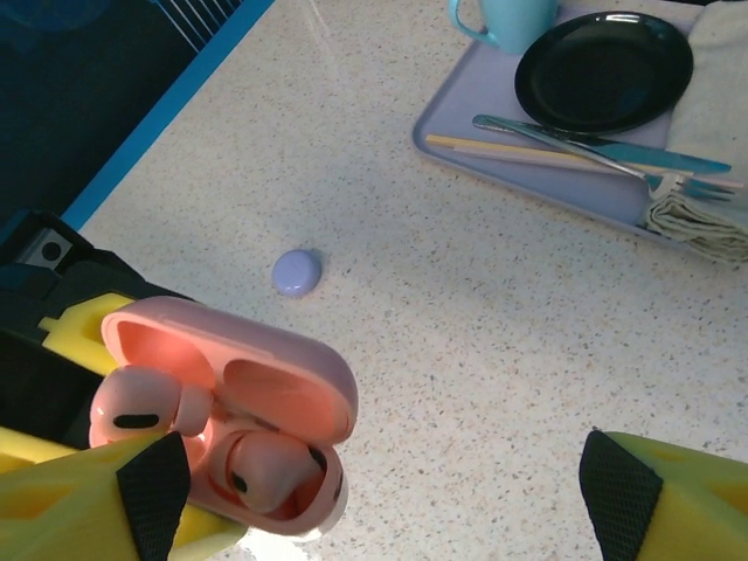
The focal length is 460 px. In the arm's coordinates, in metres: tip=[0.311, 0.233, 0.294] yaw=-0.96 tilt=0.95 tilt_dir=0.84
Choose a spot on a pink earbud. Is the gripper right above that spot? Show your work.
Pink earbud: at (138, 400)
Spot straight below the gripper: (499, 490)
Offset right in the image ≈ -0.046 m
Offset up in the image ≈ 0.010 m
Image right, in the arm's axes = (cos(yaw), sin(yaw)) = (cos(-0.96), sin(-0.96)) = (0.574, -0.819)
Image up, in the arm's axes = (-sin(yaw), cos(yaw)) = (0.819, 0.574)
Move = offset right × image right + offset up × image up = -0.046 × (0.574, -0.819) + 0.010 × (0.819, 0.574) = (-0.018, 0.043) m
Target = tip + move = (0.311, 0.233) + (-0.018, 0.043) = (0.293, 0.276) m
Length of the move = √((-0.018)² + 0.043²) = 0.047 m
Lined up (within 0.02 m)? 0.047 ≥ 0.02, so no
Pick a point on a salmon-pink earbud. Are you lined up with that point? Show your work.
Salmon-pink earbud: at (261, 466)
Spot straight below the gripper: (499, 490)
Offset right in the image ≈ -0.022 m
Offset up in the image ≈ -0.003 m
Image right, in the arm's axes = (cos(yaw), sin(yaw)) = (cos(-0.96), sin(-0.96)) = (0.574, -0.819)
Image up, in the arm's axes = (-sin(yaw), cos(yaw)) = (0.819, 0.574)
Move = offset right × image right + offset up × image up = -0.022 × (0.574, -0.819) + (-0.003) × (0.819, 0.574) = (-0.015, 0.016) m
Target = tip + move = (0.311, 0.233) + (-0.015, 0.016) = (0.296, 0.249) m
Length of the move = √((-0.015)² + 0.016²) = 0.022 m
Lined up (within 0.02 m)? 0.022 ≥ 0.02, so no
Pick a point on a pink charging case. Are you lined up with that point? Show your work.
Pink charging case: at (276, 380)
Spot straight below the gripper: (499, 490)
Offset right in the image ≈ -0.019 m
Offset up in the image ≈ 0.013 m
Image right, in the arm's axes = (cos(yaw), sin(yaw)) = (cos(-0.96), sin(-0.96)) = (0.574, -0.819)
Image up, in the arm's axes = (-sin(yaw), cos(yaw)) = (0.819, 0.574)
Move = offset right × image right + offset up × image up = -0.019 × (0.574, -0.819) + 0.013 × (0.819, 0.574) = (0.000, 0.023) m
Target = tip + move = (0.311, 0.233) + (0.000, 0.023) = (0.311, 0.256) m
Length of the move = √(0.000² + 0.023²) = 0.023 m
Lined up (within 0.02 m)? 0.023 ≥ 0.02, so no
